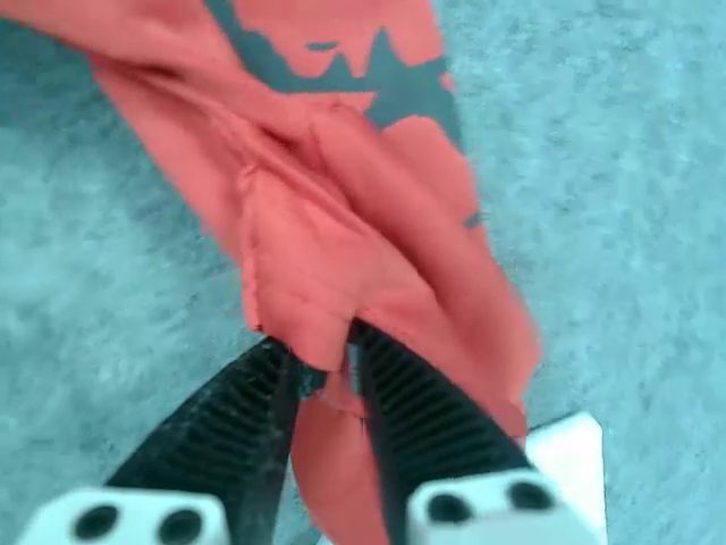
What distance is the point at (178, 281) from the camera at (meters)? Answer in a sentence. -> The point at (178, 281) lies at roughly 0.169 m from the camera.
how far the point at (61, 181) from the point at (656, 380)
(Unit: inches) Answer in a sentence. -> A straight line from the point at (61, 181) to the point at (656, 380) would be 10.3 in long.
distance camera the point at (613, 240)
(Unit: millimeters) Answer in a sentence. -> The camera sees the point at (613, 240) at a depth of 207 mm.
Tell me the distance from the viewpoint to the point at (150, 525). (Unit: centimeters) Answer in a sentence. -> The camera is separated from the point at (150, 525) by 7.1 cm.
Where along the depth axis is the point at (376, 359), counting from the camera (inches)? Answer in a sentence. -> The camera is separated from the point at (376, 359) by 4.6 in.
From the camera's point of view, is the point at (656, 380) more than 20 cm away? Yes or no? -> yes
